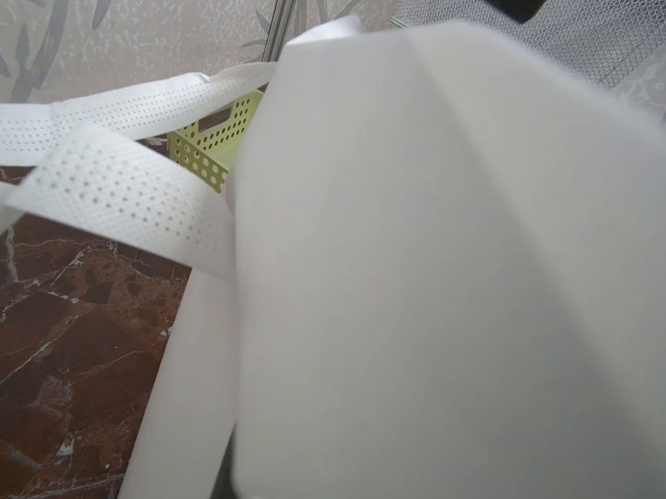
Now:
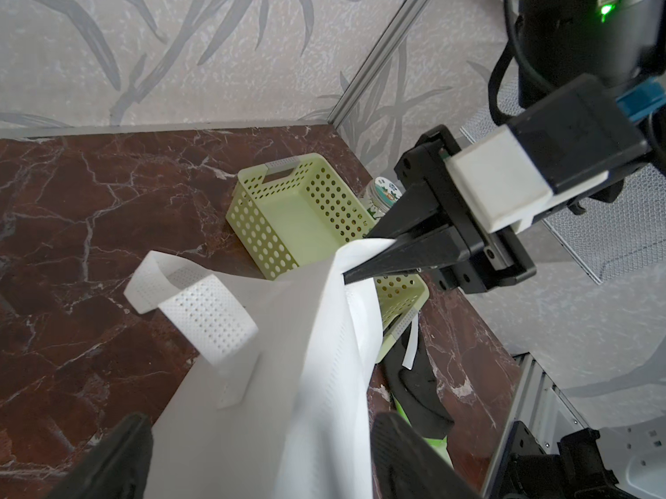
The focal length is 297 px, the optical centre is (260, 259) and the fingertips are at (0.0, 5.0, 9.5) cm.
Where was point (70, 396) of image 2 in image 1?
[22, 409]
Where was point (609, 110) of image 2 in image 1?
out of view
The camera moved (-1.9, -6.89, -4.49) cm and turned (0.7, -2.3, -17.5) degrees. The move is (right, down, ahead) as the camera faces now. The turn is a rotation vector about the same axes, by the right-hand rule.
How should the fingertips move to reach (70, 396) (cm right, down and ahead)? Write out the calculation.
Match in image 1: (22, 409)
Lens distortion: small
Corrected for the turn = (22, 409) rotated by (-0.7, 2.3, 17.5) degrees = (7, 334)
Parallax in x = 7 - 70 = -63 px
Pixels from centre = 7 - 260 = -253 px
Depth = (focal length * move right - pixels from centre * move ahead) / parallax = (297 * (-1.9) - (-253) * (-4.49)) / (-63) = (-564.3 - 1135.97) / (-63) = -1700.27 / (-63) = 27.0 cm
Right of the camera ~ -17.4 cm
Down from the camera ~ 11.7 cm
Offset = (right, down, depth) - fingertips = (-17.4, 11.7, 27.0) - (0.0, 5.0, 9.5) = (-17.4, 6.7, 17.5) cm
Is that point where the fingertips would close? no
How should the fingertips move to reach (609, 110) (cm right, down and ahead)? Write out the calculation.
Match in image 1: out of view, so can't triangulate
Depth by eye ~ 9.7 cm
Right of the camera ~ 11.5 cm
Down from the camera ~ -4.6 cm
Offset = (right, down, depth) - fingertips = (11.5, -4.6, 9.7) - (0.0, 5.0, 9.5) = (11.5, -9.6, 0.2) cm
Is that point where the fingertips would close? no
